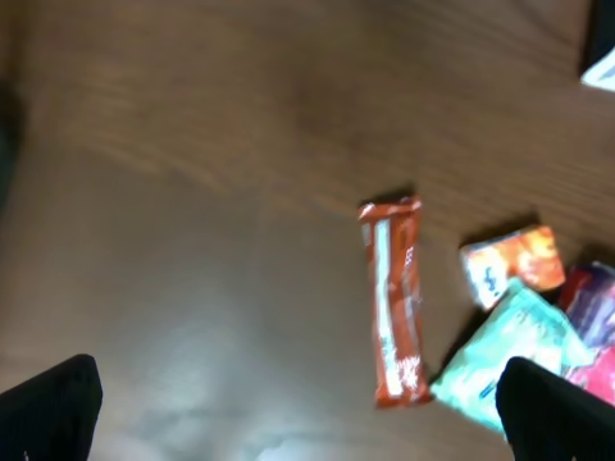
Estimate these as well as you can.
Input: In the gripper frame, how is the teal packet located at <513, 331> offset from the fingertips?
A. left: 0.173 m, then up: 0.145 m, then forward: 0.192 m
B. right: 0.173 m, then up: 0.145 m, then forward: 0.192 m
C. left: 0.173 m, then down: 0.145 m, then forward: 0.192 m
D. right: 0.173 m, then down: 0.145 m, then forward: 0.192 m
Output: D
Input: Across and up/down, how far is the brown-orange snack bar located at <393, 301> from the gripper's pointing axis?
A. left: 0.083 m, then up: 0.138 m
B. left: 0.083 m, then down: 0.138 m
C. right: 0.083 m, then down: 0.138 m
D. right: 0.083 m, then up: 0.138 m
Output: C
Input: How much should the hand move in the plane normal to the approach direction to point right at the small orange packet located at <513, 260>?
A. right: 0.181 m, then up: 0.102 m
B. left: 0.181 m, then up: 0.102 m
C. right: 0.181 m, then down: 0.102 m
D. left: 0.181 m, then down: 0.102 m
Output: C
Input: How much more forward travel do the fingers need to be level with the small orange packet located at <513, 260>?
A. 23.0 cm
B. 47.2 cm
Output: A
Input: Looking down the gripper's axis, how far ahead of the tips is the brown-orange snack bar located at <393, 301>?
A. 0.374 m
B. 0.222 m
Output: B
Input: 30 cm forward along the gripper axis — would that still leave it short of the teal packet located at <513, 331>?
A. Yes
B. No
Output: B
